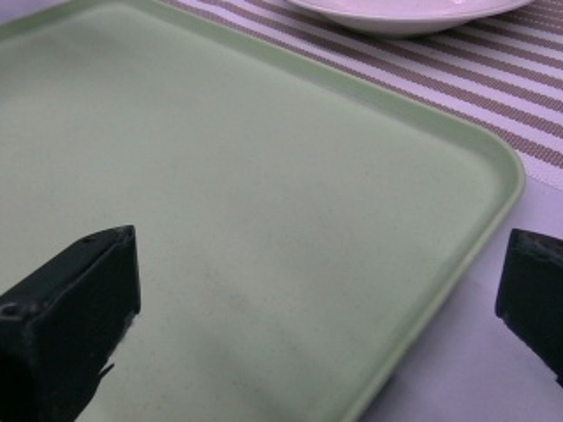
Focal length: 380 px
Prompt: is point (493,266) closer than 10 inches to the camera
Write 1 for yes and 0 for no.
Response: 1

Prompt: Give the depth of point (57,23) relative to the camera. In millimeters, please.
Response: approximately 322 millimeters

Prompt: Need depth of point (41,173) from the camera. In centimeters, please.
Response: approximately 20.0 centimeters

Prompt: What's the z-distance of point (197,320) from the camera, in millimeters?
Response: approximately 140 millimeters

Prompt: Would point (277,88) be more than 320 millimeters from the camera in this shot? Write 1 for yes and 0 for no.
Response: 0

